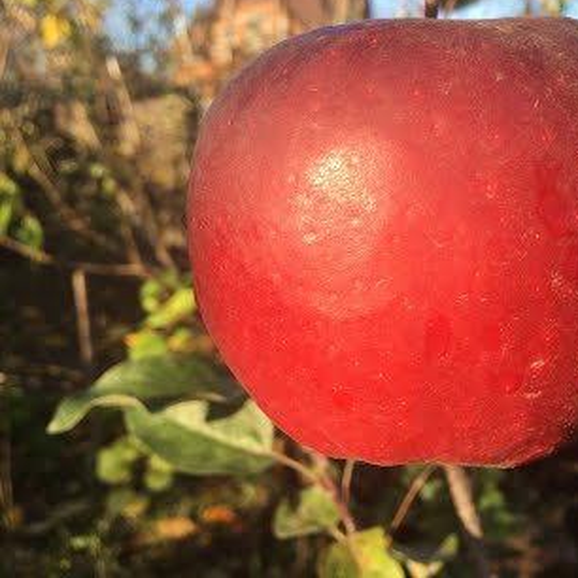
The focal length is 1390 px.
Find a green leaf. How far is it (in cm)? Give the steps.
Position in the image: (146, 386)
Opposite edges: (57, 407), (223, 373)
Size in pixels = √((223 - 57)² + (407 - 373)²) = 169 px
True size ≈ 4.5 cm
Depth = focal length × true size / size in pixels = 1390 × 4.5 / 169 = 37.0 cm
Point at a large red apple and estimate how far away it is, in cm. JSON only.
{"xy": [435, 235], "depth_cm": 25.5}
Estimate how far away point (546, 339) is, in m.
0.262
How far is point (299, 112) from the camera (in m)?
0.260
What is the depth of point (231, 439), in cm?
38.4
